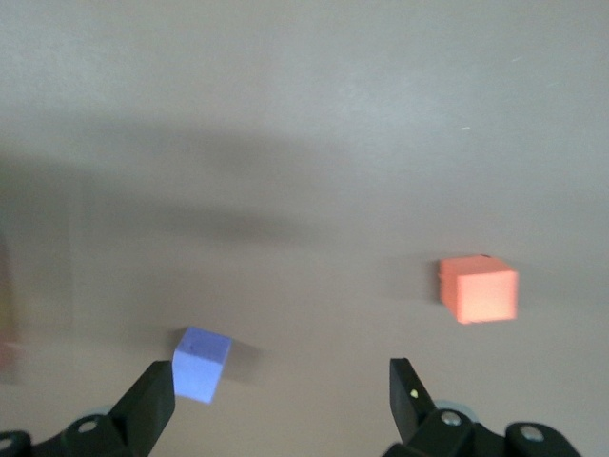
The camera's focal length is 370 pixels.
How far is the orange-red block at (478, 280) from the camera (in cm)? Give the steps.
Real span ≈ 7.9 cm
Edge pixels: (476, 255), (482, 322)
Apparent span = √((482 - 476)² + (322 - 255)²) = 67 px
Depth = focal length · real span / apparent span = 370 · 7.9 / 67 = 43.6 cm
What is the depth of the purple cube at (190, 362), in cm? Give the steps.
Real span ≈ 6.1 cm
Edge pixels: (173, 356), (222, 373)
Apparent span = √((222 - 173)² + (373 - 356)²) = 52 px
Depth = focal length · real span / apparent span = 370 · 6.1 / 52 = 43.4 cm
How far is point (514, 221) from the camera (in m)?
0.444
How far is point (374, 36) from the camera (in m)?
0.392
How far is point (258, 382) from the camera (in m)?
0.516
